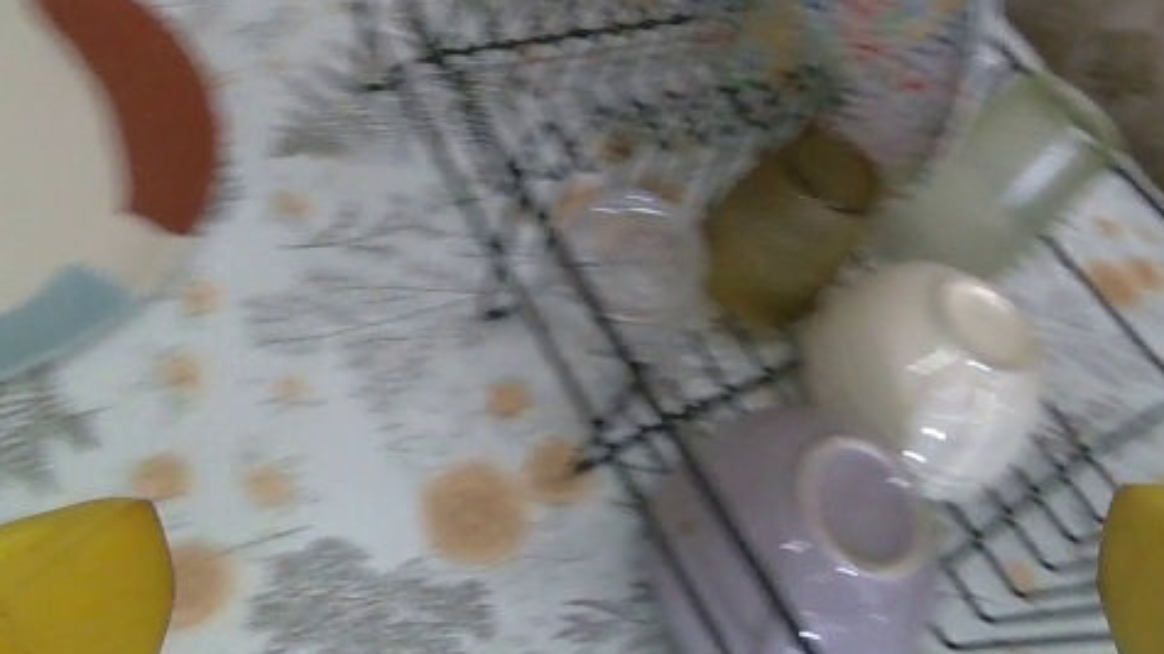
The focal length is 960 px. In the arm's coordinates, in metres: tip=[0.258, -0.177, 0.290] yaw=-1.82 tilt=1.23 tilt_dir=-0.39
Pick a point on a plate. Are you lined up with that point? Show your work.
Plate: at (18, 126)
Where the gripper would land if lowered straight down: below the image
Gap right in the image: about -0.177 m
Gap up in the image: about 0.256 m
Image right, in the arm's axes = (cos(yaw), sin(yaw)) = (cos(-1.82), sin(-1.82)) = (-0.247, -0.969)
Image up, in the arm's axes = (-sin(yaw), cos(yaw)) = (0.969, -0.247)
Move = gap right * image right + gap up * image up = -0.177 * (-0.247, -0.969) + 0.256 * (0.969, -0.247) = (0.292, 0.108) m
New position = tip + move = (0.258, -0.177) + (0.292, 0.108) = (0.550, -0.069) m
Length of the move = sqrt(0.292^2 + 0.108^2) = 0.311 m
Lined up (within 0.02 m)? 0.311 >= 0.02, so no
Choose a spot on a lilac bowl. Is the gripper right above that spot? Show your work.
Lilac bowl: at (829, 513)
Where the gripper would land if lowered straight down: below the image
Gap right in the image: about 0.147 m
Gap up in the image: about 0.104 m
Image right, in the arm's axes = (cos(yaw), sin(yaw)) = (cos(-1.82), sin(-1.82)) = (-0.247, -0.969)
Image up, in the arm's axes = (-sin(yaw), cos(yaw)) = (0.969, -0.247)
Move = gap right * image right + gap up * image up = 0.147 * (-0.247, -0.969) + 0.104 * (0.969, -0.247) = (0.064, -0.168) m
New position = tip + move = (0.258, -0.177) + (0.064, -0.168) = (0.322, -0.345) m
Length of the move = sqrt(0.064^2 + (-0.168)^2) = 0.180 m
Lined up (within 0.02 m)? 0.180 >= 0.02, so no
